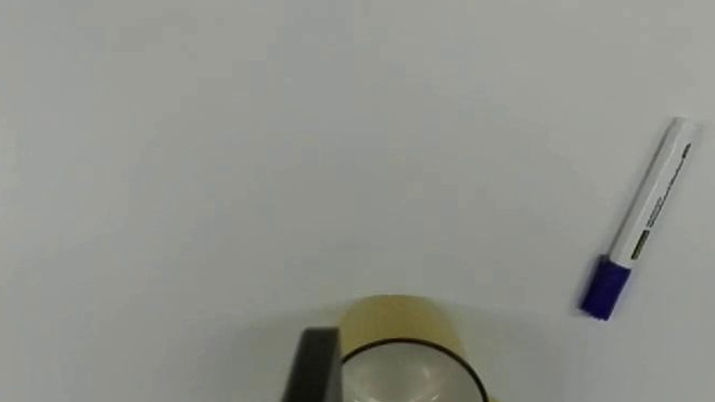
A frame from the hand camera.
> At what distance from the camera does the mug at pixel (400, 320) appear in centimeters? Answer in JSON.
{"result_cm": 44.2}
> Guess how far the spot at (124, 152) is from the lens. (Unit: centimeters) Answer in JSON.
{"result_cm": 47.0}
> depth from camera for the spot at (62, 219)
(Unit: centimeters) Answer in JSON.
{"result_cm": 47.9}
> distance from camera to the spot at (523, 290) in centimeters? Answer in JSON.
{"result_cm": 49.1}
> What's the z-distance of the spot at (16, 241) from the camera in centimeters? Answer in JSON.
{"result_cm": 48.1}
